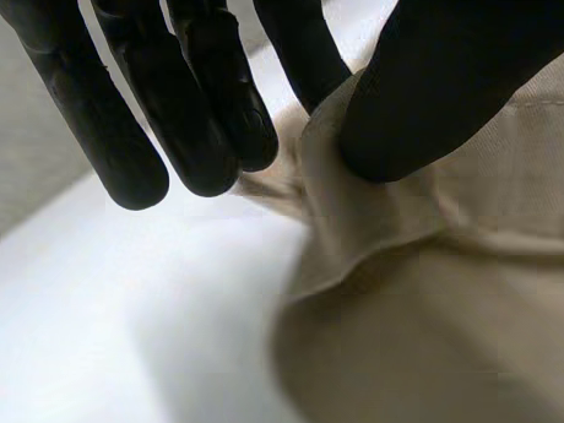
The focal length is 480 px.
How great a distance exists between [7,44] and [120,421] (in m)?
0.471

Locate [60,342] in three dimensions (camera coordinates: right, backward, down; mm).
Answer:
(-127, -272, 75)

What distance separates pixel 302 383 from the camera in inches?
6.62

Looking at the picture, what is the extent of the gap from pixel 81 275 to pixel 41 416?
12.1cm

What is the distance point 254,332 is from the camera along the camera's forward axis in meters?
0.199

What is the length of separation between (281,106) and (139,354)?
309mm

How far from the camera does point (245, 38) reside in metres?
0.638

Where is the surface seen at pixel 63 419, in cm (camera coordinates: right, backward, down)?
(-9.9, -21.6, 9.5)

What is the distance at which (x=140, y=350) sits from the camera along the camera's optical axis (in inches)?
8.99

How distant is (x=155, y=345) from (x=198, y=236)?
8.2 cm

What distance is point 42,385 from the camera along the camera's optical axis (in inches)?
9.73

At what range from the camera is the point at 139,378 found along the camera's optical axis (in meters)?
0.212

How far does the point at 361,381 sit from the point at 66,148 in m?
0.508

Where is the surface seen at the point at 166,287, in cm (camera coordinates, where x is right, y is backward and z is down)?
(-6.4, -26.2, 4.2)

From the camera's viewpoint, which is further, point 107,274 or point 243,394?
point 107,274

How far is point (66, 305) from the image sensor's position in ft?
1.008

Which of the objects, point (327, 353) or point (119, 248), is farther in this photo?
point (119, 248)

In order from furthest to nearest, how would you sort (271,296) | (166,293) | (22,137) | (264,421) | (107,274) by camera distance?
(22,137) → (107,274) → (166,293) → (271,296) → (264,421)

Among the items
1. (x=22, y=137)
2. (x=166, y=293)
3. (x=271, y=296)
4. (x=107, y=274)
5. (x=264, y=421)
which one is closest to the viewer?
(x=264, y=421)

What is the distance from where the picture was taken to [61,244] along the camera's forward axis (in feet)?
1.342

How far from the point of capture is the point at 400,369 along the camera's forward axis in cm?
15.6

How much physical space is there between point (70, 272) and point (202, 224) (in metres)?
0.121

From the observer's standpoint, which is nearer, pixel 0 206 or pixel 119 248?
pixel 119 248
